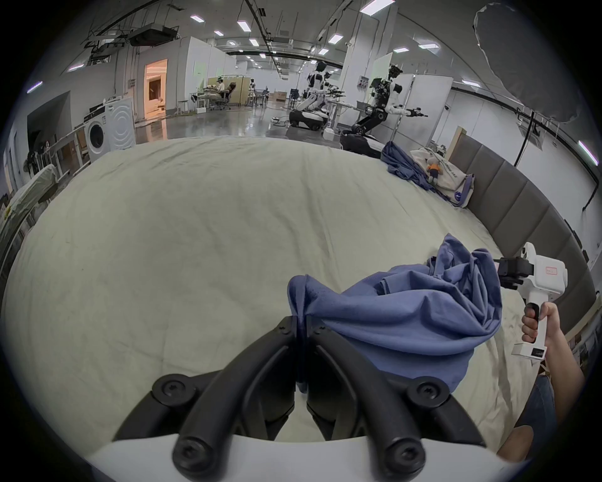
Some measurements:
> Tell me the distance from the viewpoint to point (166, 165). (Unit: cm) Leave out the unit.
38.9
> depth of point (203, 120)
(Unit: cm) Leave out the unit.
327.9
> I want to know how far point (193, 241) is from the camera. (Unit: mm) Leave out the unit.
230
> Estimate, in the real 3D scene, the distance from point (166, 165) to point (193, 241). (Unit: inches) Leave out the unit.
14.1
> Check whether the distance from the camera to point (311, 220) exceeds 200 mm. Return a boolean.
true
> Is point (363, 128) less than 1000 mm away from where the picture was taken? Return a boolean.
false
